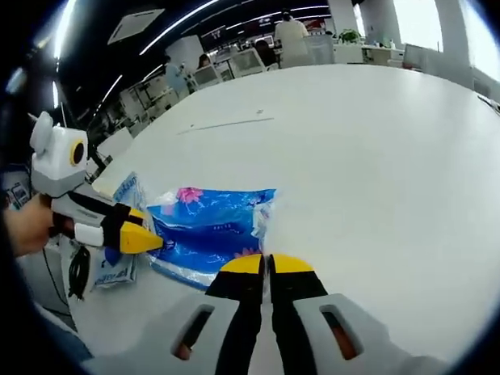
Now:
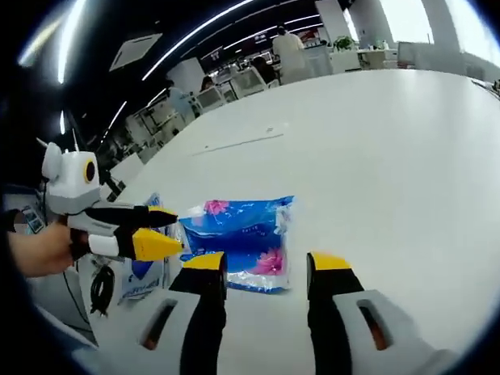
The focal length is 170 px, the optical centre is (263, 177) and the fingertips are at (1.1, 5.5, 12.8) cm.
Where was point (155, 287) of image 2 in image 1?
[124, 277]
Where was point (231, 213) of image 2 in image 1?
[204, 204]
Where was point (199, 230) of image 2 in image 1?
[167, 221]
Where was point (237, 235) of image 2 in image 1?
[208, 231]
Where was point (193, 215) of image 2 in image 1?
[163, 203]
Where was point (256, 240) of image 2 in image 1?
[230, 238]
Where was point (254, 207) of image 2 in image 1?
[229, 198]
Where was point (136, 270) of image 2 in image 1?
[108, 255]
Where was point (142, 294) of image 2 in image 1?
[113, 283]
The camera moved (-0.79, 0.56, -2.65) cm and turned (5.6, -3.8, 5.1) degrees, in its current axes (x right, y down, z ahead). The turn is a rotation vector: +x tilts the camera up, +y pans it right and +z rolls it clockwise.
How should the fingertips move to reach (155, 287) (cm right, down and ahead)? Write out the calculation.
Same point in image 1: (124, 277)
Lens distortion: too large to triangulate
Depth ≈ 14.1 cm
Right of the camera ≈ -13.0 cm
Down from the camera ≈ 13.3 cm
From the fingertips = (right, down, depth) − fingertips = (-13.0, 13.3, 14.1) − (1.1, 5.5, 12.8) = (-14.1, 7.8, 1.3) cm
Would closing now pinch that exact spot? no
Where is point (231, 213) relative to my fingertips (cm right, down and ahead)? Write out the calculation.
Same point in image 1: (204, 204)
Lens distortion: too large to triangulate
Depth ≈ 20.7 cm
Right of the camera ≈ -4.0 cm
Down from the camera ≈ 4.5 cm
From the fingertips = (right, down, depth) − fingertips = (-4.0, 4.5, 20.7) − (1.1, 5.5, 12.8) = (-5.1, -1.0, 7.9) cm
Would closing now pinch that exact spot? no
